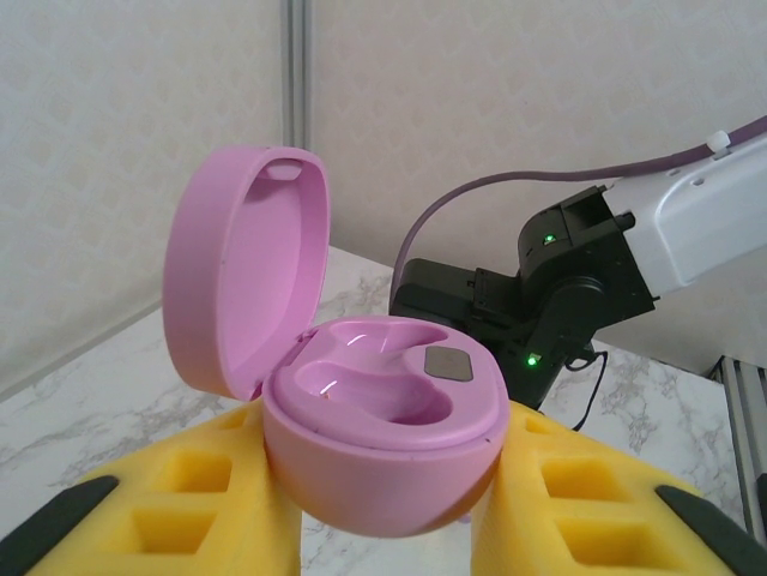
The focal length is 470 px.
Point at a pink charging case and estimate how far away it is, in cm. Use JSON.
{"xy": [387, 407], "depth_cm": 7.6}
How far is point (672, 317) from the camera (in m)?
0.665
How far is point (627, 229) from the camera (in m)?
0.247
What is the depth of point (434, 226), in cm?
78.0
